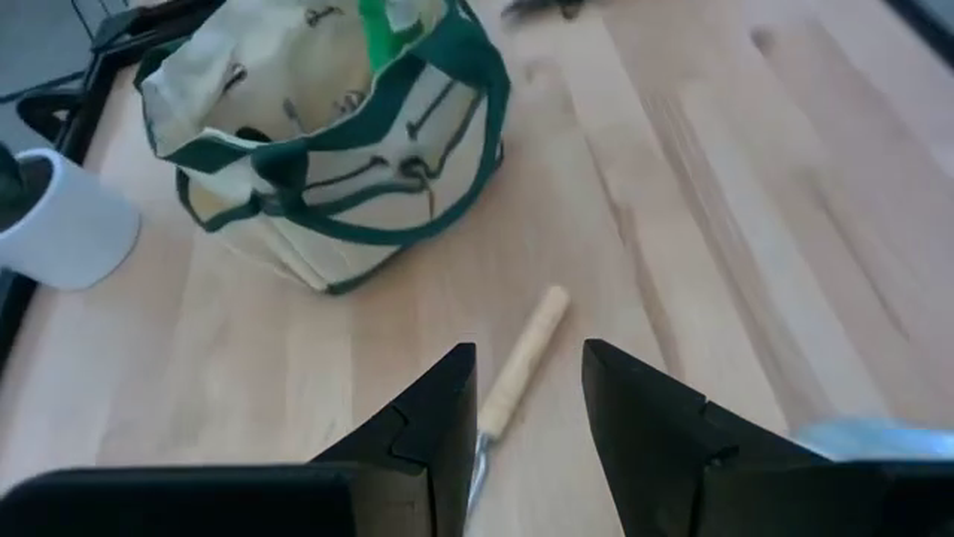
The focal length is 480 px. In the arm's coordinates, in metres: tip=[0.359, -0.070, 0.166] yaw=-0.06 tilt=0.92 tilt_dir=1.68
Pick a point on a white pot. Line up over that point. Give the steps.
White pot: at (67, 243)
Going straight down, the gripper lands at: (572, 476)
Gap right in the image: about -0.368 m
Gap up in the image: about 0.173 m
Image right, in the arm's axes = (cos(yaw), sin(yaw)) = (cos(-0.06), sin(-0.06)) = (0.998, -0.060)
Image up, in the arm's axes = (-sin(yaw), cos(yaw)) = (0.060, 0.998)
Move = gap right * image right + gap up * image up = -0.368 * (0.998, -0.060) + 0.173 * (0.060, 0.998) = (-0.357, 0.195) m
Goal = tip + move = (0.359, -0.070) + (-0.357, 0.195) = (0.002, 0.125) m
Distance to move = sqrt((-0.357)^2 + 0.195^2) = 0.407 m
Already lined up (within 0.02 m)? 0.407 >= 0.02, so no
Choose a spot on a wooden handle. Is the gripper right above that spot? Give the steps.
Wooden handle: at (512, 382)
Going straight down, the gripper lands at: (572, 476)
Gap right in the image: about -0.027 m
Gap up in the image: about 0.046 m
Image right, in the arm's axes = (cos(yaw), sin(yaw)) = (cos(-0.06), sin(-0.06)) = (0.998, -0.060)
Image up, in the arm's axes = (-sin(yaw), cos(yaw)) = (0.060, 0.998)
Move = gap right * image right + gap up * image up = -0.027 * (0.998, -0.060) + 0.046 * (0.060, 0.998) = (-0.024, 0.048) m
Goal = tip + move = (0.359, -0.070) + (-0.024, 0.048) = (0.335, -0.022) m
Distance to move = sqrt((-0.024)^2 + 0.048^2) = 0.054 m
Lined up (within 0.02 m)? 0.054 >= 0.02, so no
